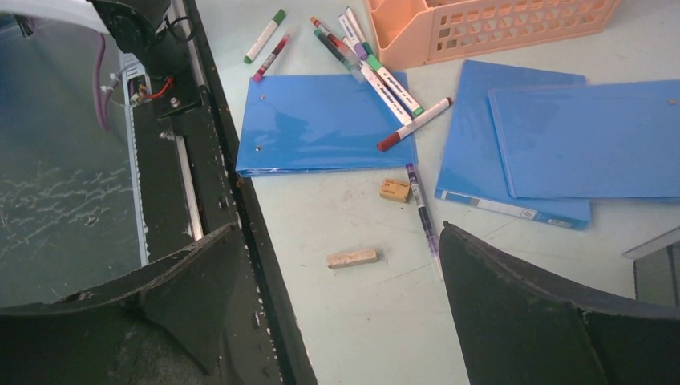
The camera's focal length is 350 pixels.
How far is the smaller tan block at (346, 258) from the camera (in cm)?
37.1
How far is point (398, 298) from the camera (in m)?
0.364
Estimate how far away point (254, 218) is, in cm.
43.1
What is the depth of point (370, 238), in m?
0.397
